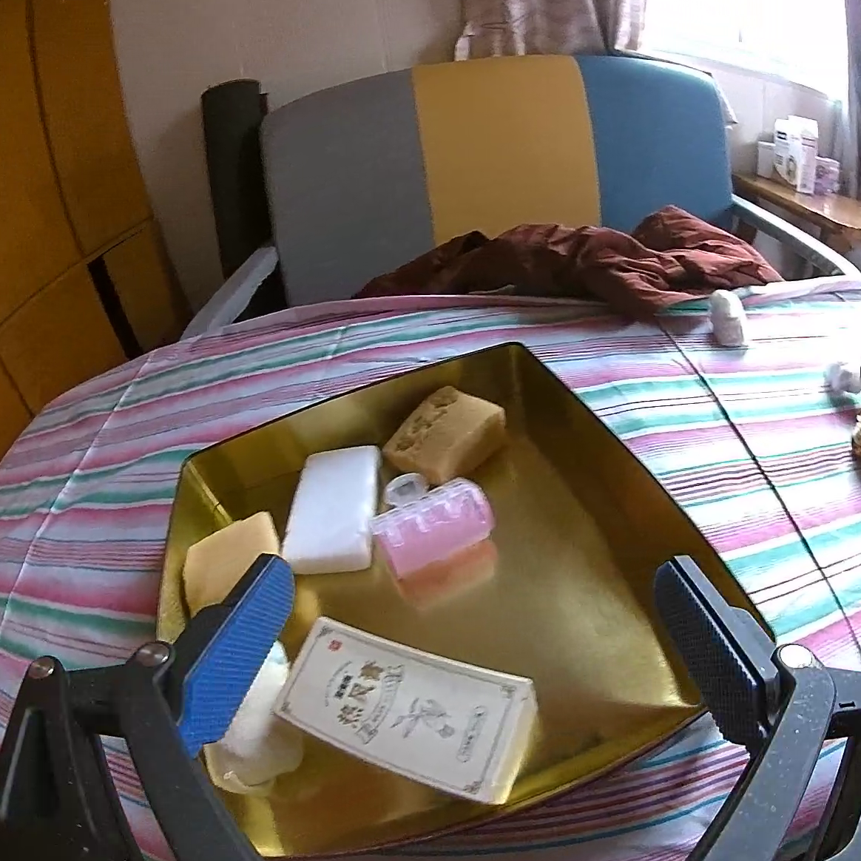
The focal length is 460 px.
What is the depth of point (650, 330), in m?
0.43
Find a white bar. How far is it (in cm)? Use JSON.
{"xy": [334, 509], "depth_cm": 27.9}
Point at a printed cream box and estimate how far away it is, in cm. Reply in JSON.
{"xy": [408, 707], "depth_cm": 14.6}
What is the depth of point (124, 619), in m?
0.24
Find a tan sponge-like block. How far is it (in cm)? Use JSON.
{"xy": [444, 434], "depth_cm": 29.8}
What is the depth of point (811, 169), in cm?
89.6
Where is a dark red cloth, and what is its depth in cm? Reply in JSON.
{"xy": [592, 256], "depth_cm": 43.9}
